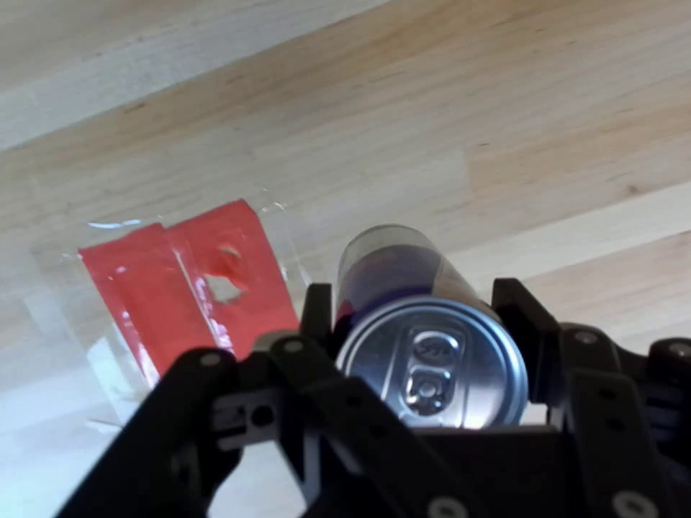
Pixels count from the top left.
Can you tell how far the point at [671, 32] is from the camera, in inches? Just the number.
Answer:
12.7
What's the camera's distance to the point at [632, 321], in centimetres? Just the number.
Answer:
38.7
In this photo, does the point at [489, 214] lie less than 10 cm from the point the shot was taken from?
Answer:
No.
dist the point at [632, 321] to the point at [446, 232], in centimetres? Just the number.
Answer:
15.1
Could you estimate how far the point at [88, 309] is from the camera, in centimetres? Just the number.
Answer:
37.7
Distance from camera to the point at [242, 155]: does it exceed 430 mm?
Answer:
No.
